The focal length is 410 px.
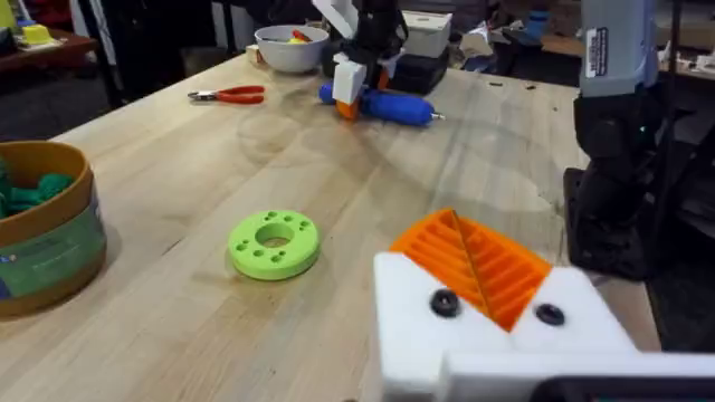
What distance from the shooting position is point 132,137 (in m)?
0.602

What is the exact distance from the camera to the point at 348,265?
0.402 m

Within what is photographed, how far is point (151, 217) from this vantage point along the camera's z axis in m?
0.451

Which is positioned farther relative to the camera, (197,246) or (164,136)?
(164,136)

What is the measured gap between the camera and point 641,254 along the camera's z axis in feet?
1.370

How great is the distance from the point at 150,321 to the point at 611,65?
1.513 feet

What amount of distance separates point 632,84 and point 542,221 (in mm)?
172

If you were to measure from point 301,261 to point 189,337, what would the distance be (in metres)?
0.112

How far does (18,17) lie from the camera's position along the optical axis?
54.34 inches

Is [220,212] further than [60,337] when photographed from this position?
Yes

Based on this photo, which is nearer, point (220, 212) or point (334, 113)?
point (220, 212)

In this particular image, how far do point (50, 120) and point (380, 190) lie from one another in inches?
116.88

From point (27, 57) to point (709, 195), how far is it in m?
2.304

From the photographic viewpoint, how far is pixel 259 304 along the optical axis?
35.8 cm

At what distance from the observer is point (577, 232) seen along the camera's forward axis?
0.437 m

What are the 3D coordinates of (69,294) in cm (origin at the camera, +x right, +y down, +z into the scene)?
(-25.0, 7.8, 35.7)

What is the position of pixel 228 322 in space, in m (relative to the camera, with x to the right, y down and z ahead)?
(-0.106, 0.098, 0.342)

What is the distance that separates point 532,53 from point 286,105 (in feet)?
3.938

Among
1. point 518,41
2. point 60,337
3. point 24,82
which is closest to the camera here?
point 60,337

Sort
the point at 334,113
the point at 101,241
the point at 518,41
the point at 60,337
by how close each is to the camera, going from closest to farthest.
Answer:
the point at 60,337 → the point at 101,241 → the point at 334,113 → the point at 518,41

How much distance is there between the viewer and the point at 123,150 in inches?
22.45

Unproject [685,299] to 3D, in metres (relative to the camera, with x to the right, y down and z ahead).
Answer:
(1.145, 0.328, 1.406)

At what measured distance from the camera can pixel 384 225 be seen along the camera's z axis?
45.6 centimetres
